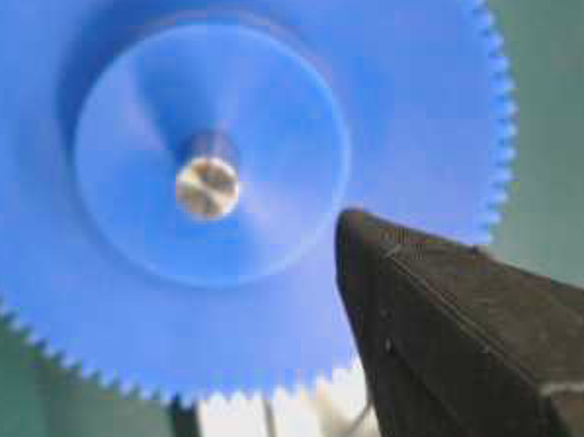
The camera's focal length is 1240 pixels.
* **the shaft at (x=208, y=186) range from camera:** 0.252 metres
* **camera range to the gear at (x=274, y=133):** 0.262 metres
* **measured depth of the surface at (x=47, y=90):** 0.265 metres
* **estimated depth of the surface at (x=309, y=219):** 0.270 metres
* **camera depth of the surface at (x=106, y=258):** 0.279 metres
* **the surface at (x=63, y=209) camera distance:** 0.275 metres
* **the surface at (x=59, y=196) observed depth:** 0.274 metres
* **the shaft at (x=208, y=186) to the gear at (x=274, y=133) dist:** 0.020 metres
